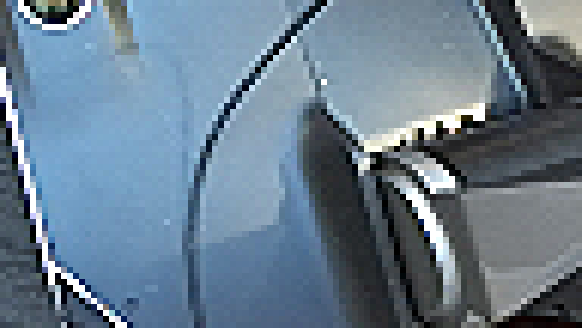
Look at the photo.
Find the distance between pixel (354, 88) and the camera.
Approx. 46.6 centimetres.

Find the distance between pixel (215, 39) and the camera.
Approx. 41.5 centimetres.

Find the distance between pixel (172, 312) and the camera.
Approx. 37.4 centimetres.

Find the distance between pixel (542, 233) and the camera.
Approx. 28.3 centimetres.

Find the distance between pixel (572, 258) and the camera.
Approx. 27.8 centimetres.

Find the distance between pixel (360, 94) and the camera.
Approx. 46.6 centimetres.

